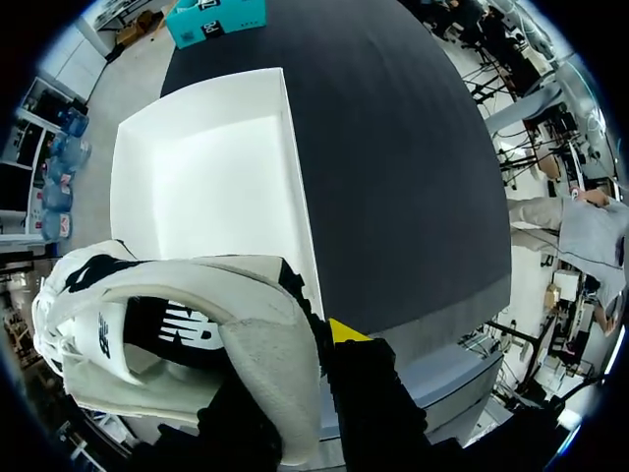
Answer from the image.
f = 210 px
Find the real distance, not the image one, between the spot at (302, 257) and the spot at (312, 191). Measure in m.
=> 0.123 m
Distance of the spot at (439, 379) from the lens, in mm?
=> 449 mm
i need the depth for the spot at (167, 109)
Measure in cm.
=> 23.9 cm
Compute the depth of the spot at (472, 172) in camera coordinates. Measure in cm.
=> 42.7 cm
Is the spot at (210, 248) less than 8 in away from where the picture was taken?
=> no
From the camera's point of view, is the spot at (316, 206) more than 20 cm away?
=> yes
